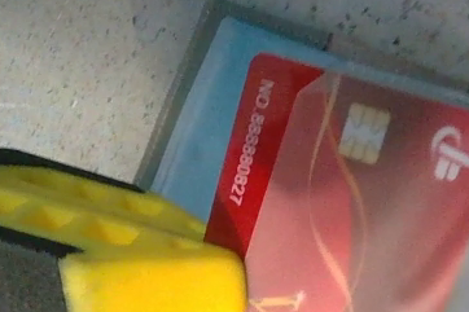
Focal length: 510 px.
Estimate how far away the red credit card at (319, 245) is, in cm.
10.7
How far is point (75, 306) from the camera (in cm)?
8.8
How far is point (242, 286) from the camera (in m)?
0.112
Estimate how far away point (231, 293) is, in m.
0.110
